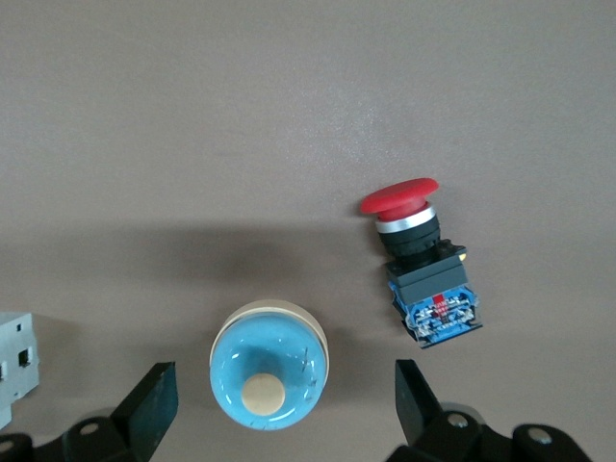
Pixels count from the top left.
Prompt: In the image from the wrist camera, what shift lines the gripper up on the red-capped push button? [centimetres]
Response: right: 5.1 cm and up: 7.3 cm

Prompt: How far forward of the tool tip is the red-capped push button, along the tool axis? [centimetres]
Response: 1.2 cm

